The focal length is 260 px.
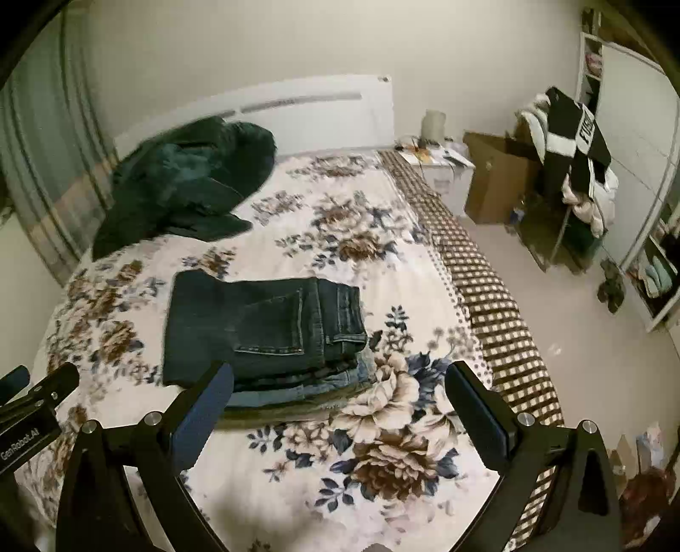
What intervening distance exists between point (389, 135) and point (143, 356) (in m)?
1.838

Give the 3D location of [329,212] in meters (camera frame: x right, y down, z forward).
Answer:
(-0.030, -0.318, 1.059)

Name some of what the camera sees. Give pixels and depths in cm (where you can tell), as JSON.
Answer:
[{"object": "cardboard box", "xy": [497, 178], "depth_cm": 154.0}, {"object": "clothes-laden rack", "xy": [574, 149]}, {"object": "bedside table", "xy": [442, 166], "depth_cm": 148.2}]

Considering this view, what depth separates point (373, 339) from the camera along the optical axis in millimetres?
651

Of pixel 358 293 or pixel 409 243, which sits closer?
pixel 358 293

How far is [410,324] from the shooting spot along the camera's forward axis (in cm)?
67.4

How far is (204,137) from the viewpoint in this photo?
3.550 feet

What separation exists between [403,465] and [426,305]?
43.4cm

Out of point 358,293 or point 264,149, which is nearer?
point 358,293

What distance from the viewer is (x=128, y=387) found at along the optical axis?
1.823 feet

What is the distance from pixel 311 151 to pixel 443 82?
1.099m

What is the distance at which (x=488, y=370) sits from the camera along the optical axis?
1.827 ft

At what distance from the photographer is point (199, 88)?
1126 mm

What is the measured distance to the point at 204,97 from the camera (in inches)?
46.66

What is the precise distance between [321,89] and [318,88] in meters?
0.021

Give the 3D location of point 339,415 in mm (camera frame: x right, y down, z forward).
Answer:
(7, 280, 527)

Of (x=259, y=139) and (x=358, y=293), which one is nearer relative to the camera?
(x=358, y=293)

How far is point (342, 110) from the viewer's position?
4.518 ft
